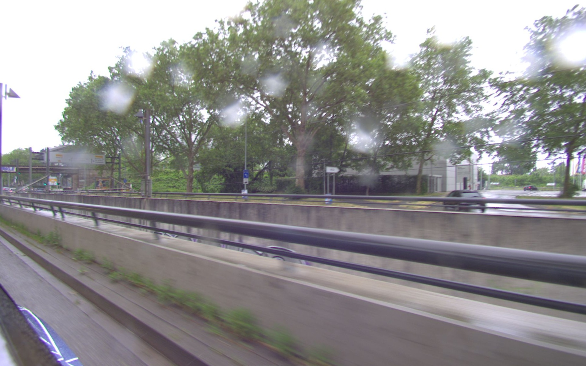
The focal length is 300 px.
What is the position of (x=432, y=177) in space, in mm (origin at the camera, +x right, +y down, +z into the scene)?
(18405, -599, 39052)

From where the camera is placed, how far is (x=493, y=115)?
112 feet

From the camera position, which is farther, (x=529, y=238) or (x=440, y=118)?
(x=440, y=118)

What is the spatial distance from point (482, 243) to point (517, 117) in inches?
975

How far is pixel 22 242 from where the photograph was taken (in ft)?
24.9

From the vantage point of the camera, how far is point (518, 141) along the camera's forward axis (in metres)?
28.2

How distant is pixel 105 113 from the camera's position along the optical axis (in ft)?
129

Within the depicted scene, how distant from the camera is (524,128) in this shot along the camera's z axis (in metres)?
31.2

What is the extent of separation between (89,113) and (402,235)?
1917 inches

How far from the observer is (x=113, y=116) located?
37.1m

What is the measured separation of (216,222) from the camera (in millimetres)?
15936

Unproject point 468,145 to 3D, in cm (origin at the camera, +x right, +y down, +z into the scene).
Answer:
(1946, -383, 3294)

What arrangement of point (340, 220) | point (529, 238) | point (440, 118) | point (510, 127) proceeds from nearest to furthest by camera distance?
point (529, 238) → point (340, 220) → point (510, 127) → point (440, 118)

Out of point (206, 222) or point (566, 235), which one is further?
point (206, 222)

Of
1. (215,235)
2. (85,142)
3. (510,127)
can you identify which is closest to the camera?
(215,235)

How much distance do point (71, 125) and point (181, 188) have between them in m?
29.9

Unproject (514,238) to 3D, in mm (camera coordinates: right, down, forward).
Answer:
(5749, 1387, 7744)

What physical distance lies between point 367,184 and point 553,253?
37790 mm

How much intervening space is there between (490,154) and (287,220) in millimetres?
26321

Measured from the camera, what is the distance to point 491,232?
8031 millimetres

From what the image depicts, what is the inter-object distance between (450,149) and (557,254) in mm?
26324

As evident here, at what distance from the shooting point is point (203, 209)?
16.7 meters

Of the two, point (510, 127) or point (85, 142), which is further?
point (85, 142)
